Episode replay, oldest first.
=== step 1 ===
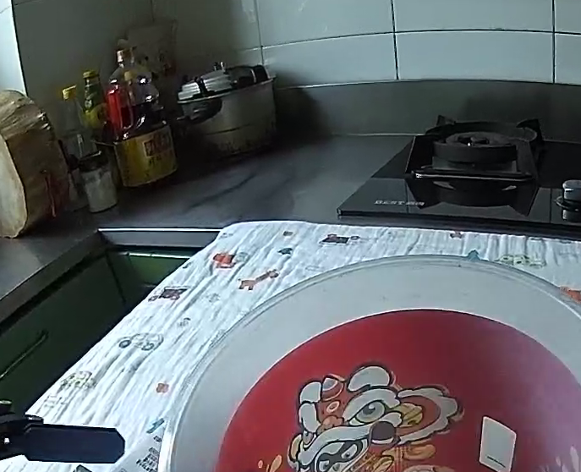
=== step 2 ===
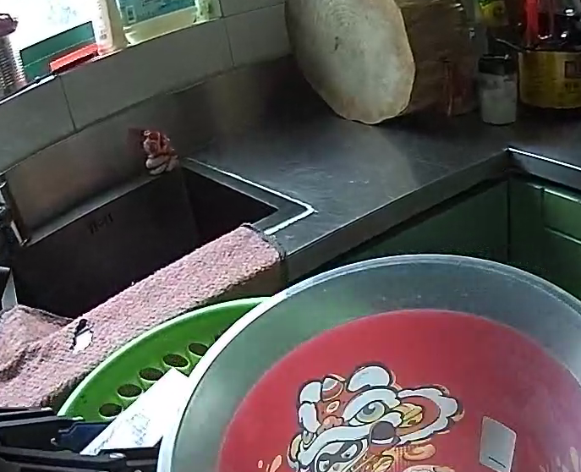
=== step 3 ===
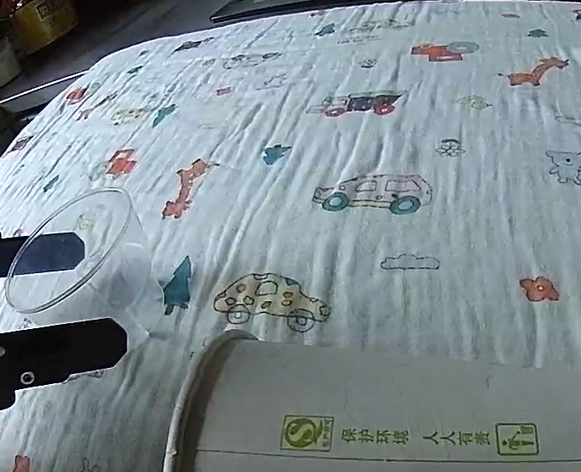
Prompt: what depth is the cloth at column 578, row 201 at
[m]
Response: 0.190 m

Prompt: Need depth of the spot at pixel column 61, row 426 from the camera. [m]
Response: 0.193 m

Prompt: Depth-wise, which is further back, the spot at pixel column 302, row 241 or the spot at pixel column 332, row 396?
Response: the spot at pixel column 302, row 241

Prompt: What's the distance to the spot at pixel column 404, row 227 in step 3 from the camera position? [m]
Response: 0.208 m

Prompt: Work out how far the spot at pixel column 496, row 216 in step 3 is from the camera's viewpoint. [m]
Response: 0.198 m

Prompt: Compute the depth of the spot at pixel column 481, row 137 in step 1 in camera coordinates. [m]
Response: 0.807 m

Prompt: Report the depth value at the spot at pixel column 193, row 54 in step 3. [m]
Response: 0.479 m

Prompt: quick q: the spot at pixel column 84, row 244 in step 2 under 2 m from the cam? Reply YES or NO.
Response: YES

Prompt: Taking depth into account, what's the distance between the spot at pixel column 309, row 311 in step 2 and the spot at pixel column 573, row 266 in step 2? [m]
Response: 0.651 m

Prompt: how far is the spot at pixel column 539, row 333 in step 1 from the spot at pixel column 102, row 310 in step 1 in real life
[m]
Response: 0.893 m

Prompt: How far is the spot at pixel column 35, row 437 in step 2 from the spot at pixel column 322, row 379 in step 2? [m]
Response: 0.210 m

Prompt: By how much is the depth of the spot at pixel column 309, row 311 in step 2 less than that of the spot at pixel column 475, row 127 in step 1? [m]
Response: 0.754 m

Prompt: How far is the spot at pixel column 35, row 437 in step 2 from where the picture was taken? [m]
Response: 0.247 m

